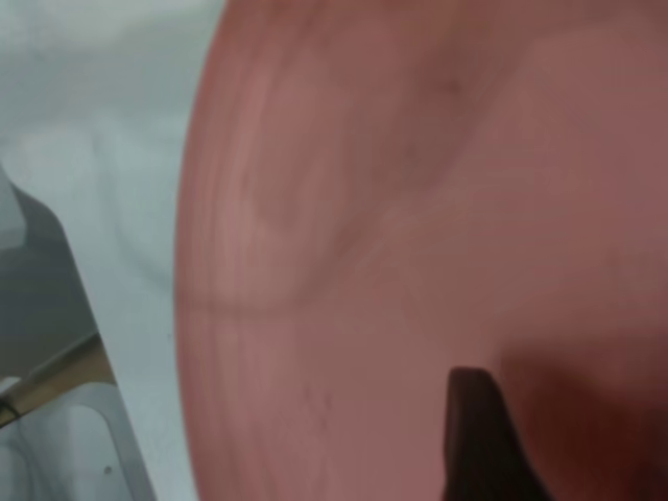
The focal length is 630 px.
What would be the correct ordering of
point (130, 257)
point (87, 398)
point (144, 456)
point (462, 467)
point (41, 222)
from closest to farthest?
point (462, 467) < point (144, 456) < point (130, 257) < point (87, 398) < point (41, 222)

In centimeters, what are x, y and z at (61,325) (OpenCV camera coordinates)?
(-48.3, 12.6, 115.7)

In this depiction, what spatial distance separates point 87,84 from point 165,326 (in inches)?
6.45

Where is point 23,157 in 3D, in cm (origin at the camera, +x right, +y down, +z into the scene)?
(-18.5, -6.0, 38.8)

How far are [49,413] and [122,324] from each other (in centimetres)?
41.5

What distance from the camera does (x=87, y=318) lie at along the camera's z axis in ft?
3.907

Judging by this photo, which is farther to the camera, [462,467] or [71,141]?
[71,141]

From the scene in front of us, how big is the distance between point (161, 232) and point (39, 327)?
0.891 m

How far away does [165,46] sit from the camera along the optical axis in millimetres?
380

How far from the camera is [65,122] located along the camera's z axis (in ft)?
1.267

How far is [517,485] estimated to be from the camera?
3.36 inches

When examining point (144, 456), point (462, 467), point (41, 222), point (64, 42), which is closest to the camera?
point (462, 467)

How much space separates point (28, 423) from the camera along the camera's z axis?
2.274 feet

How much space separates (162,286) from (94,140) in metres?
0.105

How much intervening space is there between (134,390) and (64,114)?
0.581ft

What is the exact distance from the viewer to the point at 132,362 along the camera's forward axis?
333 millimetres

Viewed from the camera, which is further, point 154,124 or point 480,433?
point 154,124

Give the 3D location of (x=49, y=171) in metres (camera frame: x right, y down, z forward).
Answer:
(-0.165, -0.050, 0.380)

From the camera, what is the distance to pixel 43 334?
115.3 cm

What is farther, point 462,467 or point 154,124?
point 154,124

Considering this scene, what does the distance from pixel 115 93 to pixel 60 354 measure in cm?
99.7

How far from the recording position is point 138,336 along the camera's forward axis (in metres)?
0.336

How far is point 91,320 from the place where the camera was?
1.205 metres
